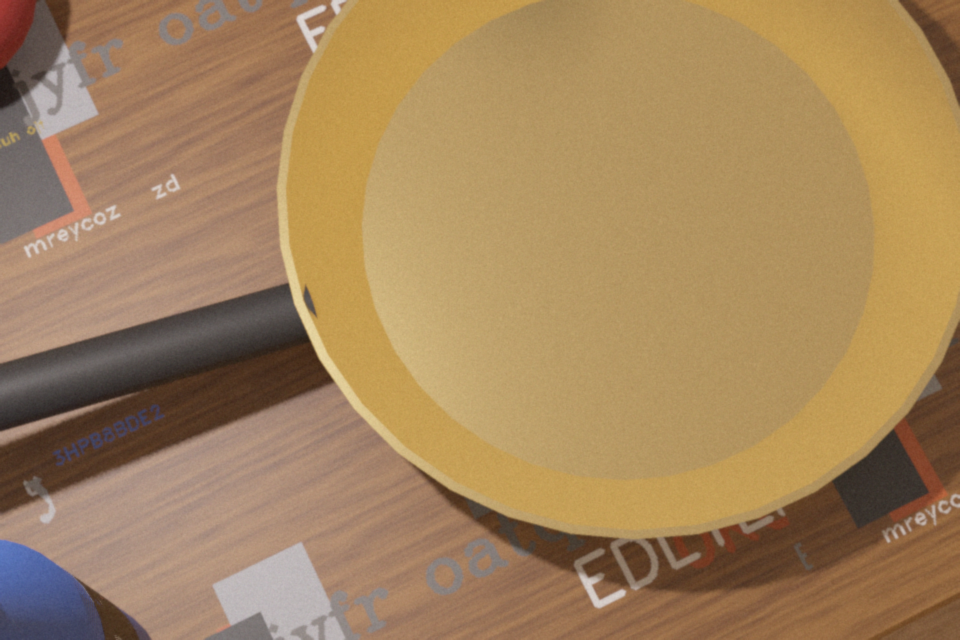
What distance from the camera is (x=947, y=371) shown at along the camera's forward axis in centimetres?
69.7

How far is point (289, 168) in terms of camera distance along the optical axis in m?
0.668

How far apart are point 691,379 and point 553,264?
6.5 centimetres

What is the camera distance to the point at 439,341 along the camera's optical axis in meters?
0.694

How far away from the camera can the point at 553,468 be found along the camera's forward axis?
68.3 centimetres

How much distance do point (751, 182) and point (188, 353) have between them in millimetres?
215

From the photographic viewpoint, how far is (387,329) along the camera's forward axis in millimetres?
695

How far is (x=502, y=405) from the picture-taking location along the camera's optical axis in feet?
2.259

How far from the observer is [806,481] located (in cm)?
64.3

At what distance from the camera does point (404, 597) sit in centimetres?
67.5

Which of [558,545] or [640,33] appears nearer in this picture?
[558,545]

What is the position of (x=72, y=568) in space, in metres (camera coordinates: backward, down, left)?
(-0.676, 0.086, 0.141)

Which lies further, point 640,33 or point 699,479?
point 640,33

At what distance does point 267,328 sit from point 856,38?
0.236 m

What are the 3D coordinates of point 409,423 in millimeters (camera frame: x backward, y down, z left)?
(-659, 35, 24)

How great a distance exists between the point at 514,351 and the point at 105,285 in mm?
150
